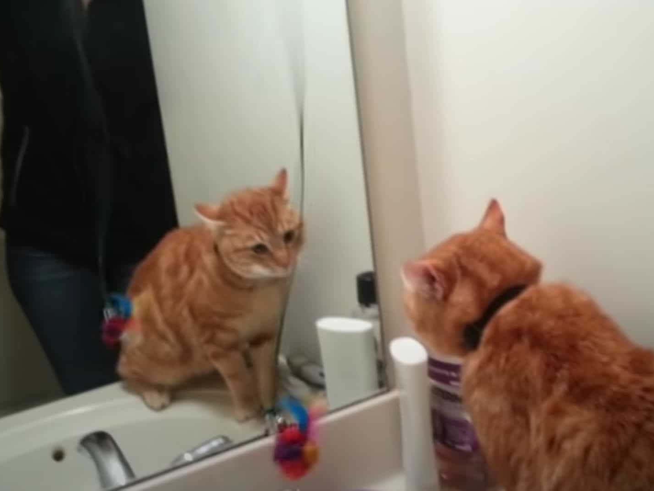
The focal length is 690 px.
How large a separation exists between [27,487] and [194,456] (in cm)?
21

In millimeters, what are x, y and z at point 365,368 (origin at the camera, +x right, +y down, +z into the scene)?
(50, 159, 890)

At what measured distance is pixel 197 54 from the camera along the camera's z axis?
101 centimetres

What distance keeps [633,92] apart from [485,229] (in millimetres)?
191

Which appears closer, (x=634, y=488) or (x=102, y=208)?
(x=634, y=488)

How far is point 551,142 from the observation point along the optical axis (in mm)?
708

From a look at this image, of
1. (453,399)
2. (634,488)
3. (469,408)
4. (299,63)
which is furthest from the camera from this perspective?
(299,63)

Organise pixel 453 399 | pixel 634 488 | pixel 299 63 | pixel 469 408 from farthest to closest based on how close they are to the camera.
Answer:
pixel 299 63 → pixel 453 399 → pixel 469 408 → pixel 634 488

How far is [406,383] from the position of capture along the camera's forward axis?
770 mm

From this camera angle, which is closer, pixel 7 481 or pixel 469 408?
pixel 469 408

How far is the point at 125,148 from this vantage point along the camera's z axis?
99 cm

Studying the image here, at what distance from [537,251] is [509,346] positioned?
20 centimetres

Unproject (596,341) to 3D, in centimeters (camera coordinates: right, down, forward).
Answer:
(23, 8, 57)

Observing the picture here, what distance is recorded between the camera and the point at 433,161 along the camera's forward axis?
865 mm

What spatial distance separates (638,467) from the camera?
1.66 feet

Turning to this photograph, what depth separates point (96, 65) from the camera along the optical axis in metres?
0.97

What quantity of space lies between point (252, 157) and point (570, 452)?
0.61m

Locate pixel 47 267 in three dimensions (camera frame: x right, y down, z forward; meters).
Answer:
(-0.38, 0.03, 0.95)

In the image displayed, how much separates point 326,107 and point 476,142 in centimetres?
21

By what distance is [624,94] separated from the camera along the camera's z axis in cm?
62

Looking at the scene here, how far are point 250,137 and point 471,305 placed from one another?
1.55 ft

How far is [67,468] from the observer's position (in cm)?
83
